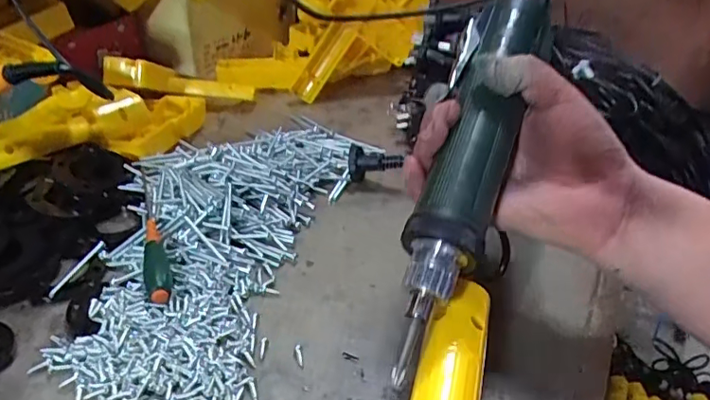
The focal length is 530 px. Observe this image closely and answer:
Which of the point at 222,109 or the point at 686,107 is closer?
the point at 686,107

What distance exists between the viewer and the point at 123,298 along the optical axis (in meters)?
0.358

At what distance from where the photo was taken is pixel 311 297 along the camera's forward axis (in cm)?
37.4

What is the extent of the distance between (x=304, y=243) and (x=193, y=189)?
0.333ft

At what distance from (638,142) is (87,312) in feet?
1.647

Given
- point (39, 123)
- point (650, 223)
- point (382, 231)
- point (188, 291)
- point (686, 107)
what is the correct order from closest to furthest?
point (650, 223) → point (188, 291) → point (382, 231) → point (39, 123) → point (686, 107)

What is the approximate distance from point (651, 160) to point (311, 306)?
0.387 metres

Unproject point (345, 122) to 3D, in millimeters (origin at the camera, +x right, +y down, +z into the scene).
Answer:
(-12, -91, 629)

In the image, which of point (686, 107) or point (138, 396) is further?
point (686, 107)

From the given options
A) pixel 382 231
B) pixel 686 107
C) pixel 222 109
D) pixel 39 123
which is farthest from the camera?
pixel 222 109

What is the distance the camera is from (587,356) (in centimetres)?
34.7

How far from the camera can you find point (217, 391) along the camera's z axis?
11.94 inches

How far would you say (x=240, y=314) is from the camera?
1.156ft

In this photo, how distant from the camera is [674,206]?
0.286 metres

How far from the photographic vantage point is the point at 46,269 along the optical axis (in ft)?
1.239

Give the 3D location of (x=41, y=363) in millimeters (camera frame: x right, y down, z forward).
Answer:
(-187, 97, 316)

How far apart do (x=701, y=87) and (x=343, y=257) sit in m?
0.434

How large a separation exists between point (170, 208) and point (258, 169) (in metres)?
0.083

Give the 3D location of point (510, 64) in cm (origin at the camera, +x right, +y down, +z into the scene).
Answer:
(8.0, -6.9, 27.2)

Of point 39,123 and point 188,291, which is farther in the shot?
point 39,123

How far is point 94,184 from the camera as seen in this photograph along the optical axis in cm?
43.1

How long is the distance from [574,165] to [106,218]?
35.5 cm

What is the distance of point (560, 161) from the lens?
0.279m
